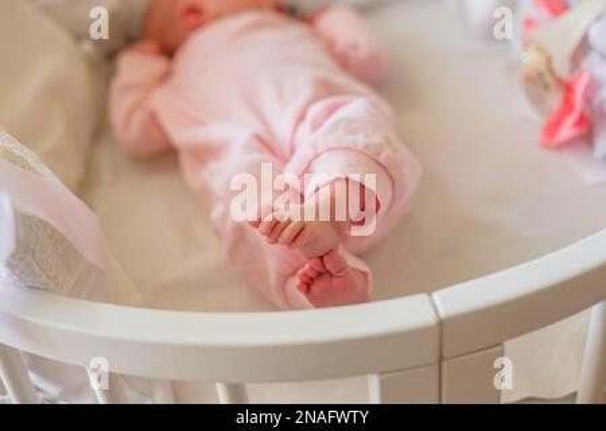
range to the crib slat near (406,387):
872 millimetres
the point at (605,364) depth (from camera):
941 millimetres
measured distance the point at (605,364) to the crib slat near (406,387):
158 millimetres
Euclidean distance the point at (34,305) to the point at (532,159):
494 millimetres
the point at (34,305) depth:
883 millimetres
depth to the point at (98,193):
1218 millimetres
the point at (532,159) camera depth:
1189 millimetres
